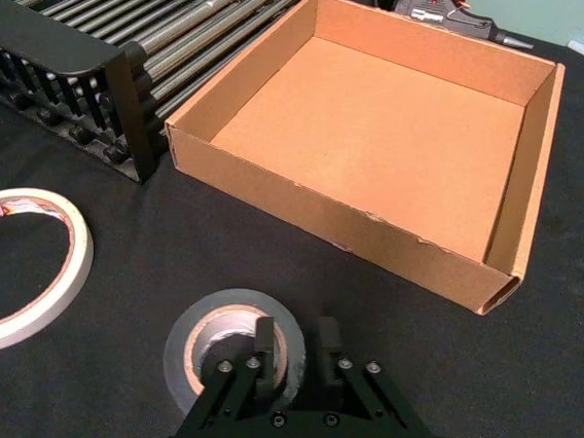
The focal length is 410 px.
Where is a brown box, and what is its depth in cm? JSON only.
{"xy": [331, 226], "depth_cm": 22.2}
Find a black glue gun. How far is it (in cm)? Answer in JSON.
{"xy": [444, 7], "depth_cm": 35.1}
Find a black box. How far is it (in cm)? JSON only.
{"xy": [44, 41], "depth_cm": 19.4}
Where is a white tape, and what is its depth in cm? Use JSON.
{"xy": [75, 275], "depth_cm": 20.4}
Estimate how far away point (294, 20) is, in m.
0.321
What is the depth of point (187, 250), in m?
0.228
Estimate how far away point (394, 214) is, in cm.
24.7
